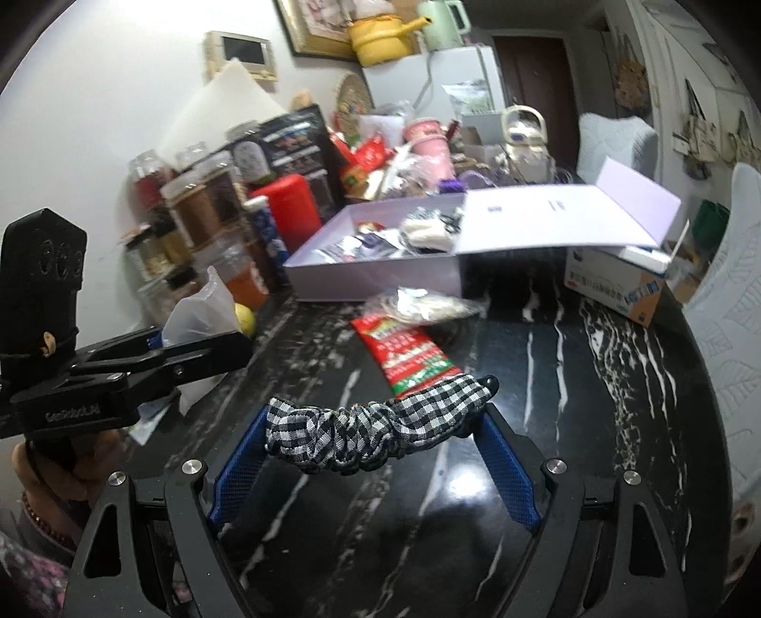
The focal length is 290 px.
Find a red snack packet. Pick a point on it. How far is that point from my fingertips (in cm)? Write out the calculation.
Where the fingertips would meet: pixel (377, 404), depth ≈ 12.9 cm
Red snack packet: pixel (413, 363), depth ≈ 25.1 cm
Ahead = object depth - fingertip depth = 25.1 - 12.9 = 12.2 cm
Right of the fingertips ≈ 3.3 cm
Down from the fingertips ≈ -0.2 cm
Total distance = sqrt(ahead^2 + right^2 + down^2) = sqrt(12.2^2 + 3.3^2 + (-0.2)^2) = 12.6 cm
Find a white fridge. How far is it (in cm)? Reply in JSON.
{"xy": [400, 80], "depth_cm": 83.0}
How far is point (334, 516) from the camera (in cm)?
17.1
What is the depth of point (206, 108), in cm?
41.3
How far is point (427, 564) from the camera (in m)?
0.13
